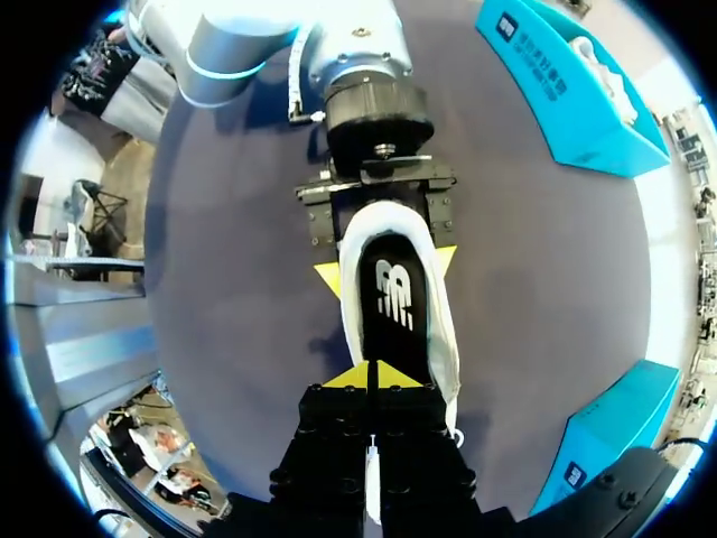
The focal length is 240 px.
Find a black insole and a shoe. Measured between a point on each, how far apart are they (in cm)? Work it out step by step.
Black insole: at (392, 275), depth: about 19.5 cm
Shoe: at (397, 319), depth: about 19.6 cm
Difference in the image plane: about 3.8 cm
Depth difference = 19.6 - 19.5 = 0.1 cm
Total distance = sqrt(difference in the image plane^2 + depth difference^2) = sqrt(3.8^2 + 0.1^2) = 3.8 cm
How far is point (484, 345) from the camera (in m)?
0.238
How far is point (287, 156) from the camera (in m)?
0.239
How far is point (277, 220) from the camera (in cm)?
23.8
